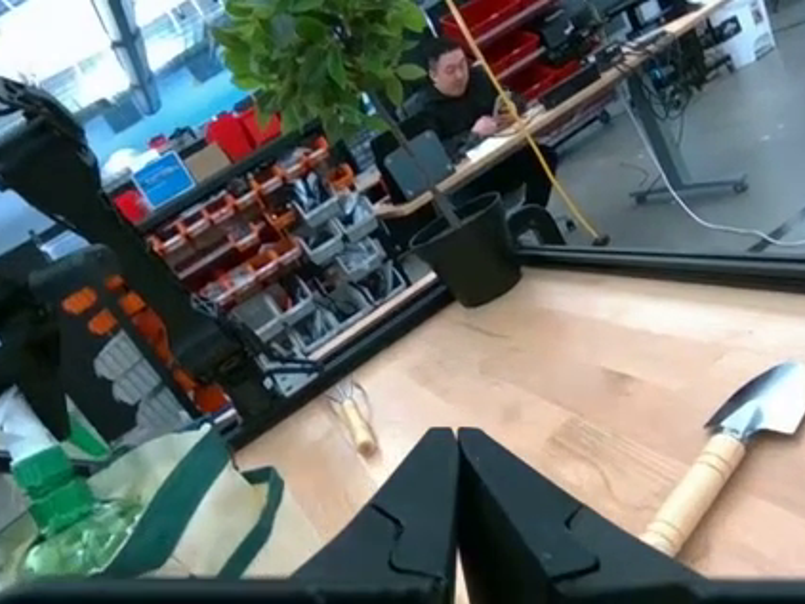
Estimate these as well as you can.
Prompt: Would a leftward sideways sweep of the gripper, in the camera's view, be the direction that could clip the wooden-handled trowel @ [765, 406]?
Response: no

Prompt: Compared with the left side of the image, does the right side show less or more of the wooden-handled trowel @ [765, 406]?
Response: more

